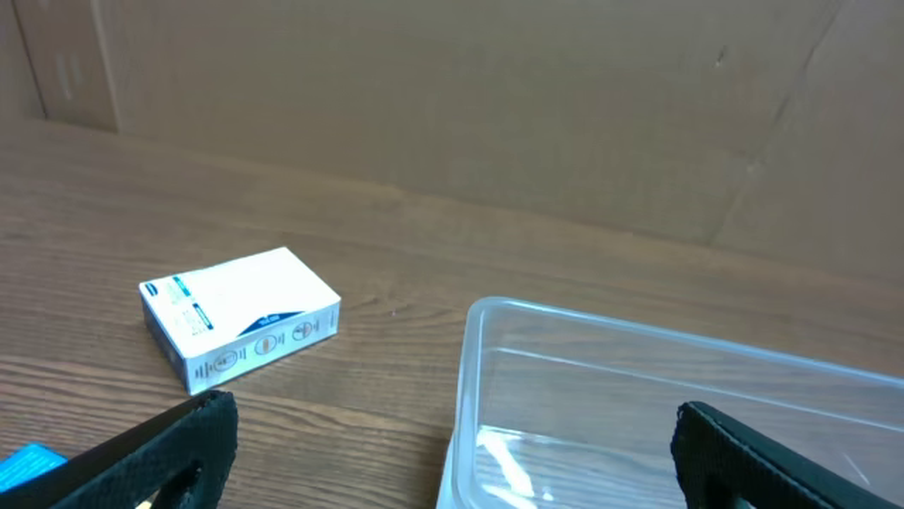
To be level with the white box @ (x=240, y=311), the gripper must still advance 182 millimeters.
In the pointing direction, the distance still to close between the jaws and the container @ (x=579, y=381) is 147 millimeters.
The lateral move that lines the hand up with the white box is 139 millimeters to the left.
The side-to-side move that centers the gripper on the container is 78 millimeters to the right.
